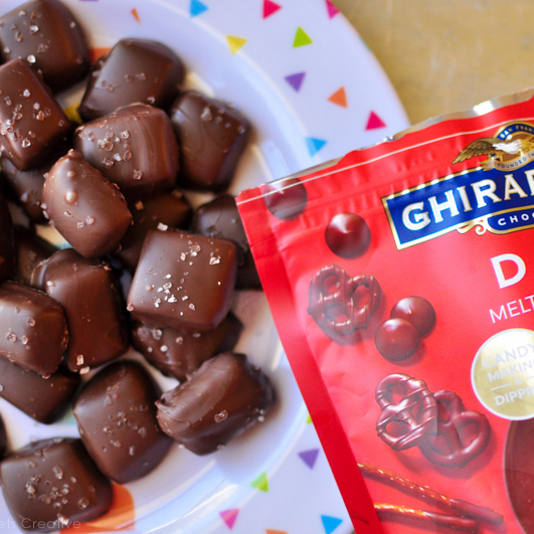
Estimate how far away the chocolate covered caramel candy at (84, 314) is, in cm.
42.1
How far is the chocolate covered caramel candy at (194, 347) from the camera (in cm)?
42.5
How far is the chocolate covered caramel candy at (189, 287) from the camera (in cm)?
41.3
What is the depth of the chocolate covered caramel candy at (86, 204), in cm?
40.9
